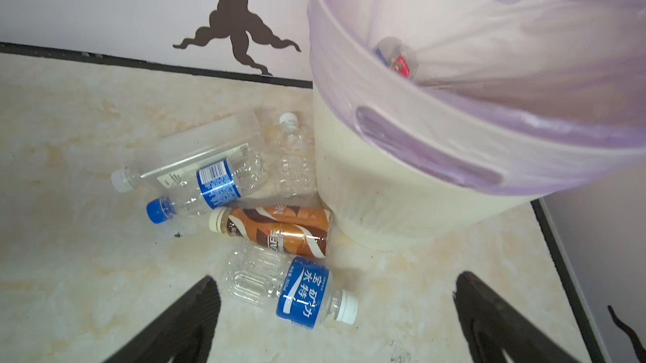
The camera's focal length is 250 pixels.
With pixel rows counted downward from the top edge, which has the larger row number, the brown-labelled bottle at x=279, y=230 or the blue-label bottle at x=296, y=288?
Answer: The blue-label bottle
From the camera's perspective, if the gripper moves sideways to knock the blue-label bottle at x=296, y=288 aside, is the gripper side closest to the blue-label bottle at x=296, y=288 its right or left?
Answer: Left
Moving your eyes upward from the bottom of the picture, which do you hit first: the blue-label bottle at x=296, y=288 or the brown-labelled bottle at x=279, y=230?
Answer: The blue-label bottle
